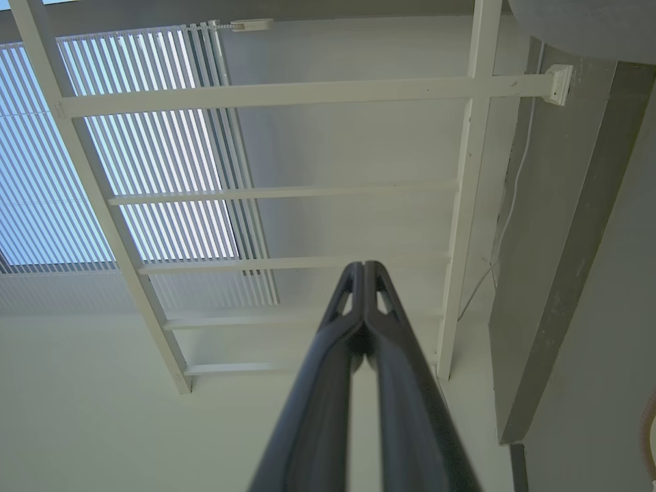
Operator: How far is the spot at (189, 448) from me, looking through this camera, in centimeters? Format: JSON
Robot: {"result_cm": 106.1}
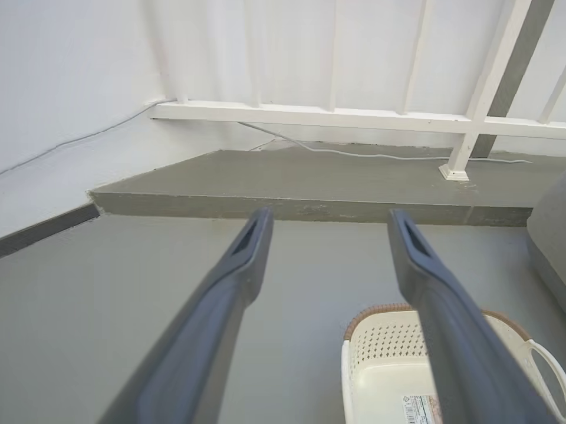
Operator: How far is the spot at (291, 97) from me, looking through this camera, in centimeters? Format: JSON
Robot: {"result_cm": 97.2}
